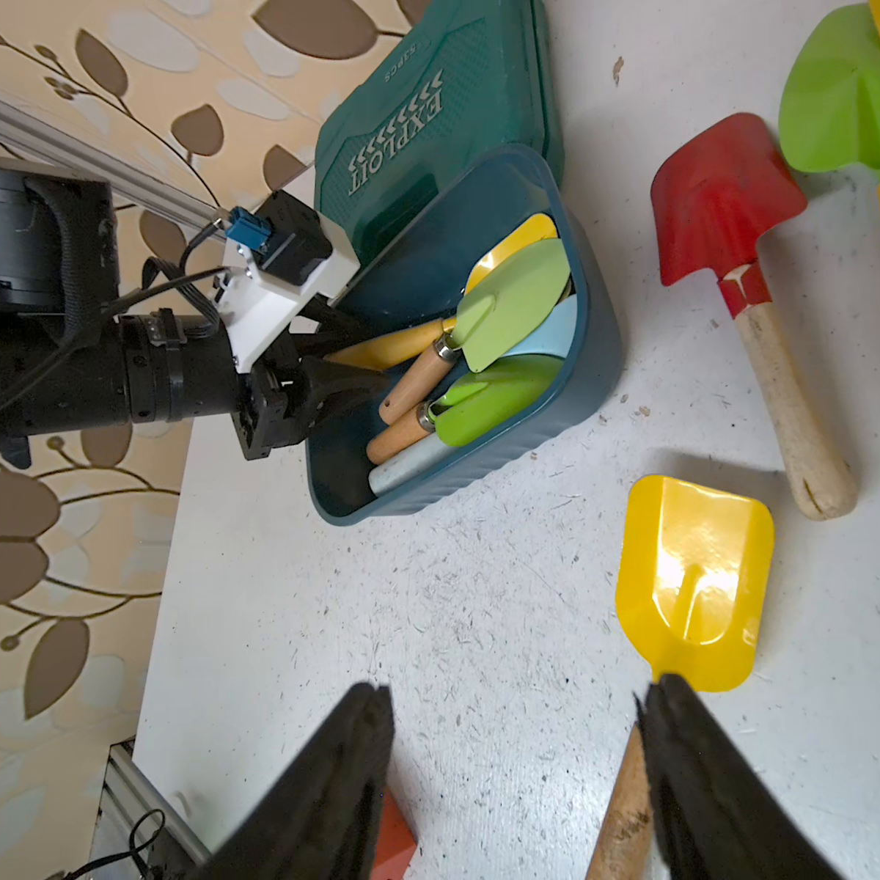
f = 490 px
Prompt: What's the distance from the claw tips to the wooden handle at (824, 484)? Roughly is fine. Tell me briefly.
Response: roughly 164mm

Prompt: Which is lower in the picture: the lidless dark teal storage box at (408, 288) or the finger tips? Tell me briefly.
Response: In the picture, the finger tips appear lower than the lidless dark teal storage box at (408, 288).

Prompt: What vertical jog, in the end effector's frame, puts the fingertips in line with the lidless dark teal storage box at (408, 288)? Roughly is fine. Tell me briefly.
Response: Roughly 14mm up.

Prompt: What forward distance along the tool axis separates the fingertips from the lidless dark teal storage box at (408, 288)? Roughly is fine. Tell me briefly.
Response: About 299mm, forward only.

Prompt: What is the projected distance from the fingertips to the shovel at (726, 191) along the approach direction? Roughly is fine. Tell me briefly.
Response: 196mm ahead.

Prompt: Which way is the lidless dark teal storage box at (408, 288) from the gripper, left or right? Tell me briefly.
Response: That's left.

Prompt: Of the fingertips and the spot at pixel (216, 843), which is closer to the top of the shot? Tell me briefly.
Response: The fingertips are closer to the top edge than the spot at pixel (216, 843).

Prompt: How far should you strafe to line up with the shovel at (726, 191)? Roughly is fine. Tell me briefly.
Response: 103mm to the right, approximately.

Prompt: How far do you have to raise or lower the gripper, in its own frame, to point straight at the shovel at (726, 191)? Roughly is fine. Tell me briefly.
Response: Roughly 78mm up.

